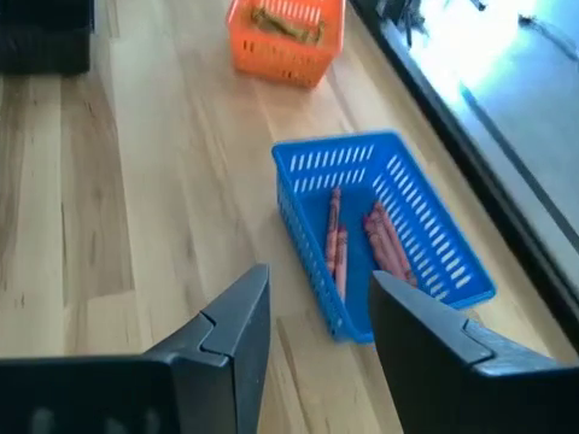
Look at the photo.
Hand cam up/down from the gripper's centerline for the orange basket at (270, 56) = Up.
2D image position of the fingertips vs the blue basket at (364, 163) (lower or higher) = Lower.
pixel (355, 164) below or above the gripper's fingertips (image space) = Above.
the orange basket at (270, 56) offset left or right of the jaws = 3.5 centimeters left.
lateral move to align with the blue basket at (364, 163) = 5.0 centimeters right.
